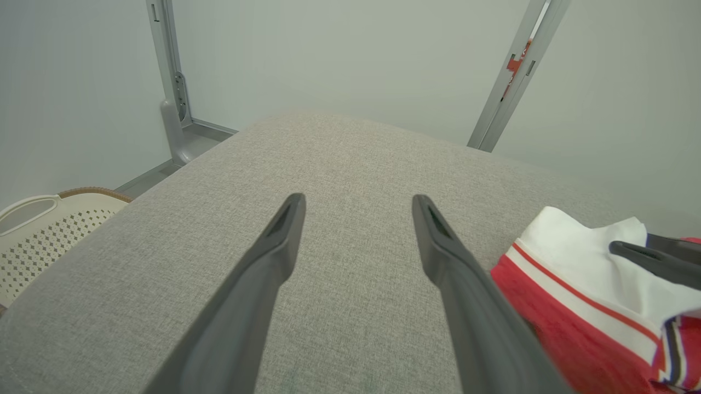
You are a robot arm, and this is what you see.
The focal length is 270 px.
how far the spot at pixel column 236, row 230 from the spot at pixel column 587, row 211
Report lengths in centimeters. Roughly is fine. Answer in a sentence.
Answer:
I get 42 centimetres.
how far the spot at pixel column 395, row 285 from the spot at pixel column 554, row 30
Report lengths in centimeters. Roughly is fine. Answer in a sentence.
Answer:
I get 71 centimetres.
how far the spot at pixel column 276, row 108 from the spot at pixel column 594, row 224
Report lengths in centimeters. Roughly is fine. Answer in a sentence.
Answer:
I get 83 centimetres.
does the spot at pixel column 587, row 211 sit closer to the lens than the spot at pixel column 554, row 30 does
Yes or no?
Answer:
Yes
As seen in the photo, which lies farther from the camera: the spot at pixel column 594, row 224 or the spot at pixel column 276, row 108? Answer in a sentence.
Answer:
I'd go with the spot at pixel column 276, row 108.
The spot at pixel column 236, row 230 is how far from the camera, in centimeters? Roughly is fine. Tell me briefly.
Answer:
Close to 24 centimetres.
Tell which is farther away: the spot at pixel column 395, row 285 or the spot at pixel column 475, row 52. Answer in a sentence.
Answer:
I think the spot at pixel column 475, row 52.
